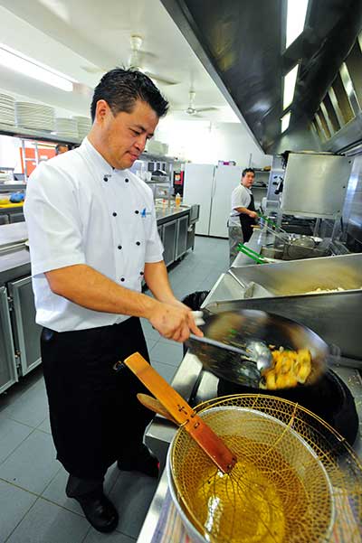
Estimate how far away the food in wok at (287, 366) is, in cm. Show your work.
Endpoints: (262, 374), (310, 374)
Physical size ≈ 13.5 cm
Apparent size = 310 - 262 = 48 px
Focal length ≈ 290 px
Distance from the camera = focal length * physical size / apparent size = 290 * 13.5 / 48 = 81.6 cm
